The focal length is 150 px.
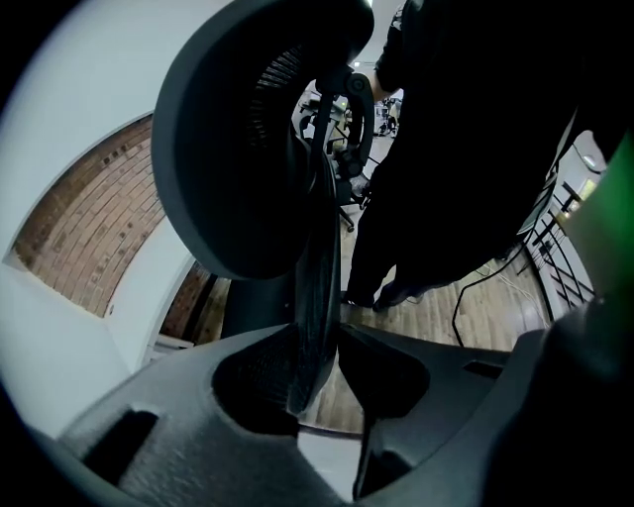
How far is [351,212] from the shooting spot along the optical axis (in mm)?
1629

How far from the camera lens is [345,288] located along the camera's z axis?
1145 millimetres

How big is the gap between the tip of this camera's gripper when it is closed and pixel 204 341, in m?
1.493

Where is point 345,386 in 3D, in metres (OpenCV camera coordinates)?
(0.169, 0.852, 0.737)

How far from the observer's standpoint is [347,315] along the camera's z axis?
1018mm

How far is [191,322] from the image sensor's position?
1.019m

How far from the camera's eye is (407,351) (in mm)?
50

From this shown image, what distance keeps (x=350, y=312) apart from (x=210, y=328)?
117.9 cm

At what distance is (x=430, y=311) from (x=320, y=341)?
1279mm

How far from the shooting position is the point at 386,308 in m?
1.007

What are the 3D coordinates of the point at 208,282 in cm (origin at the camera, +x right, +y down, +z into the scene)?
(-104.5, 30.7, 122.8)

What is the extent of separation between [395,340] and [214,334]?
147.0 cm

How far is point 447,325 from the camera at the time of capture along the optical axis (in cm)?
86.5

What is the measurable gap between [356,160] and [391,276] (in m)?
1.091

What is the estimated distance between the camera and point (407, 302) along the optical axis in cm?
101.0

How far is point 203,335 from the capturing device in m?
1.007

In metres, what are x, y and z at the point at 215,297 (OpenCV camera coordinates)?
(-0.965, 0.443, 1.215)

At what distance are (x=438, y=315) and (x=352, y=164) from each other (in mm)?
1259

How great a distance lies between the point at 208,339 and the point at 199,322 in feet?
0.640
